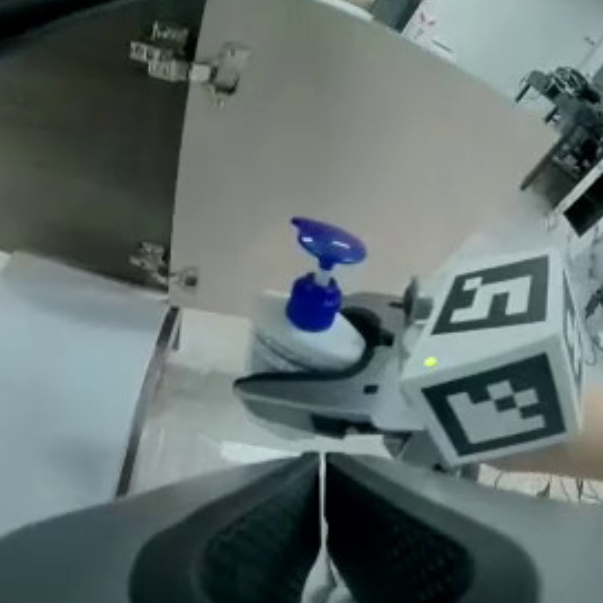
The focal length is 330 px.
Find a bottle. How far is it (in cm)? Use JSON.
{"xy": [302, 331], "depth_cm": 19.5}
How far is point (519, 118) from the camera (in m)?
0.292
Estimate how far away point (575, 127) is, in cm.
212.1
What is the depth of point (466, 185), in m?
0.358
